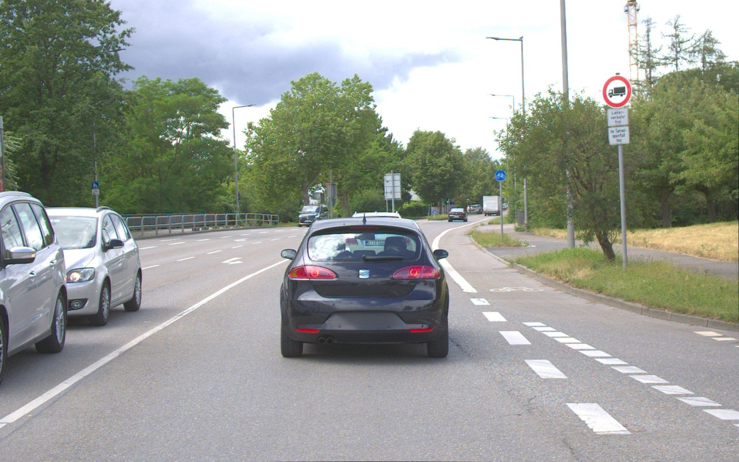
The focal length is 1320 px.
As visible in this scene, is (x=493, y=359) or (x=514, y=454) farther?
(x=493, y=359)

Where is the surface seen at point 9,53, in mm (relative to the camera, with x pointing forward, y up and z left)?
(69464, 9053, 18815)

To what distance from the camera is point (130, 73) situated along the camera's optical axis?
246 ft

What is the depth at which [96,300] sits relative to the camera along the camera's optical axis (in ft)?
55.2

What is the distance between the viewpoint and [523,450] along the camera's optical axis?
8.54 metres

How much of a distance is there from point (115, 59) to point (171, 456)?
64305 mm

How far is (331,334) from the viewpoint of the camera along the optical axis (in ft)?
41.1

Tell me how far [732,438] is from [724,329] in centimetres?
798

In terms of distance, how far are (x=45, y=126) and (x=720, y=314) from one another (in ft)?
177

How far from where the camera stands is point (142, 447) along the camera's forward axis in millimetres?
8471

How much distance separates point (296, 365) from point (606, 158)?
48.5ft

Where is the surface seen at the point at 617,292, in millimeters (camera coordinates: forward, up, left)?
(21103, -1054, -4001)

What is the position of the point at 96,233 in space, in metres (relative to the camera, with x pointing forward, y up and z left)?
(18.76, -0.11, 3.86)

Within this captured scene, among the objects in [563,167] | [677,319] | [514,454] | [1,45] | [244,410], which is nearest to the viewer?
[514,454]

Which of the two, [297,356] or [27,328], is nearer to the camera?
[27,328]

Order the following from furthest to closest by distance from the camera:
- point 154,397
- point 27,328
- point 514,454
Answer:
1. point 27,328
2. point 154,397
3. point 514,454

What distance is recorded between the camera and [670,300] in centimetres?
1878

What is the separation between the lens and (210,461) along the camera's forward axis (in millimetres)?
8086

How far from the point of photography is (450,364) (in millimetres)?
12990

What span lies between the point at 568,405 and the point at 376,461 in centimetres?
279

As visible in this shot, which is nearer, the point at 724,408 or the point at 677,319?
the point at 724,408

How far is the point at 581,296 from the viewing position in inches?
906

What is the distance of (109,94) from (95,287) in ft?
173
